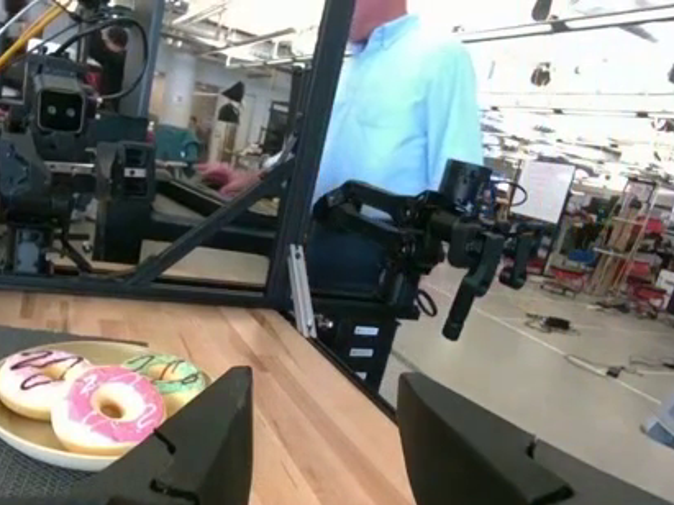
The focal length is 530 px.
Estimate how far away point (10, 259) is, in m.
0.65
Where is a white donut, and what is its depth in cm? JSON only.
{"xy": [38, 374], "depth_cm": 40.7}
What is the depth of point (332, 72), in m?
0.72
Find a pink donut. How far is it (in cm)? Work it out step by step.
Location: (107, 415)
Edges: (70, 448), (141, 378)
Span in pixels = √((141 − 70)² + (448 − 378)²) = 100 px
True span ≈ 7.6 cm
Distance from the camera = focal length × true span / span in pixels = 530 × 7.6 / 100 = 40.3 cm
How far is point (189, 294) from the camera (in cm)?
74.5
